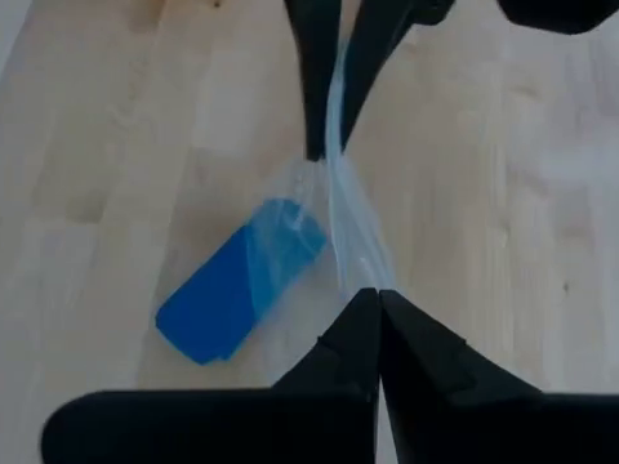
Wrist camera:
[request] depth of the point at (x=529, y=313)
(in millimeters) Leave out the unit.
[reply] 313
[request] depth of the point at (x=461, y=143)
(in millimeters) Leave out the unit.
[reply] 348
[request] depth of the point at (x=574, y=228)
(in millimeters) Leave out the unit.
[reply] 345
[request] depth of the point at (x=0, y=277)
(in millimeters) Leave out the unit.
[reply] 258
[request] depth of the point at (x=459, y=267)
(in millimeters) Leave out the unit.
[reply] 314
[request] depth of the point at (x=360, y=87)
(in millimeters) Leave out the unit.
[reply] 118
